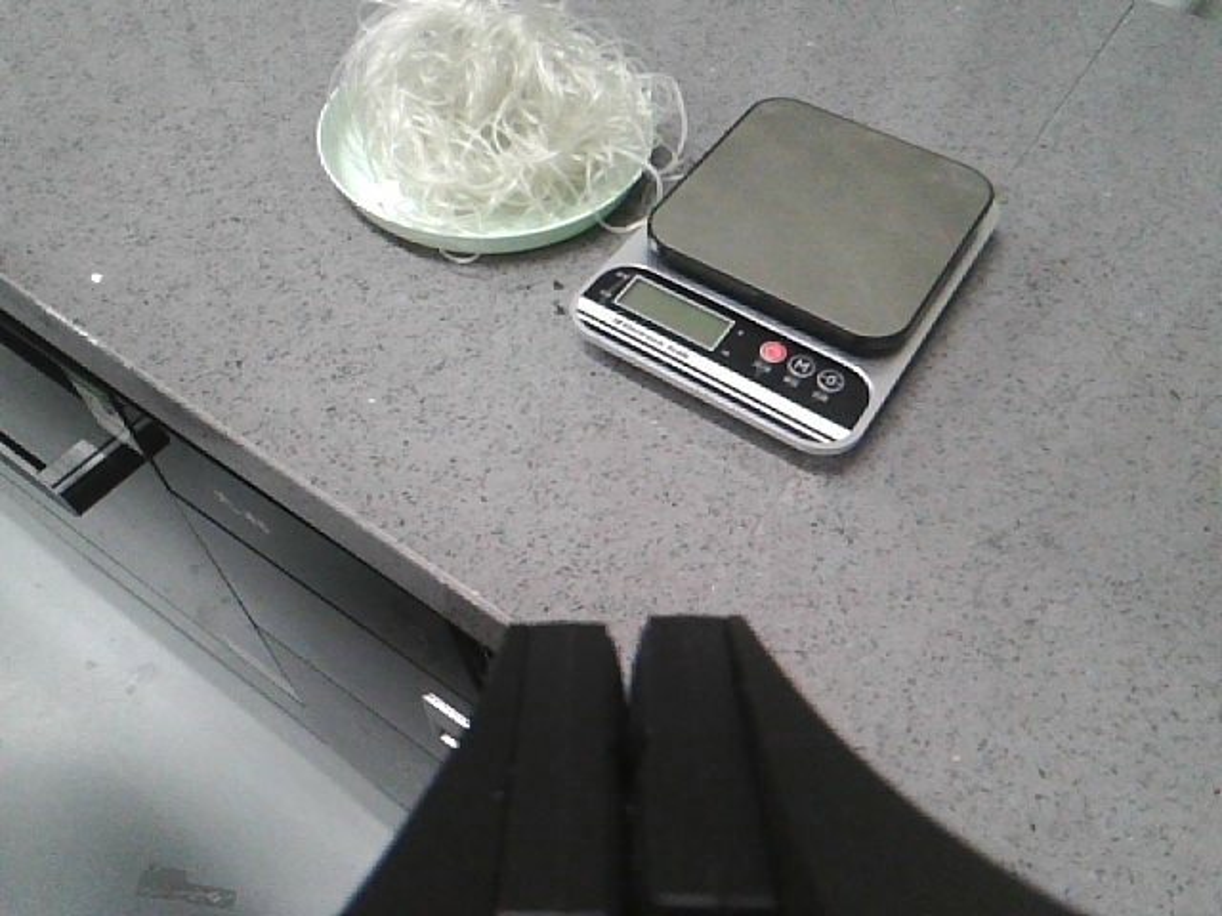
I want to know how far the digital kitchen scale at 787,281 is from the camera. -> 17.1 inches
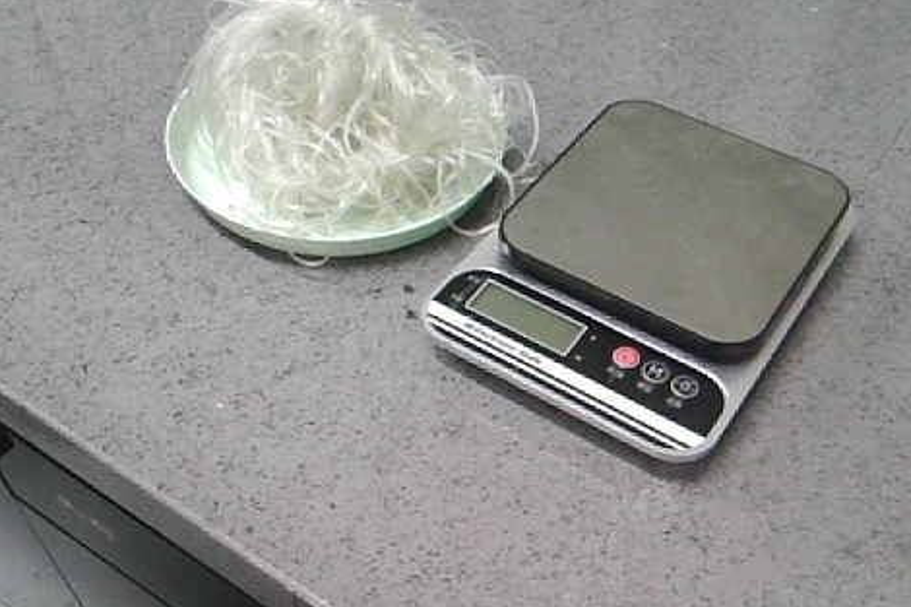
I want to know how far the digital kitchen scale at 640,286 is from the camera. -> 17.1 inches
